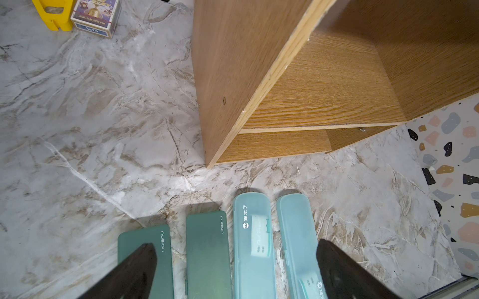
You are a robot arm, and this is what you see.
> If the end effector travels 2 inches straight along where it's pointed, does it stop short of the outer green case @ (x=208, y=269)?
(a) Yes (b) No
(a) Yes
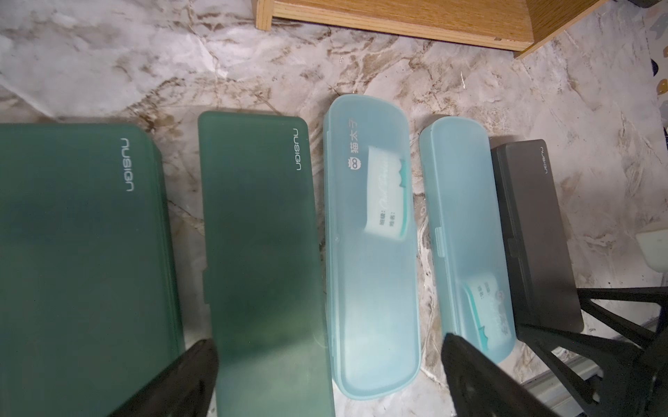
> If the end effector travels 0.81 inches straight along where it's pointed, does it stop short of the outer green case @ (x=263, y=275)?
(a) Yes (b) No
(a) Yes
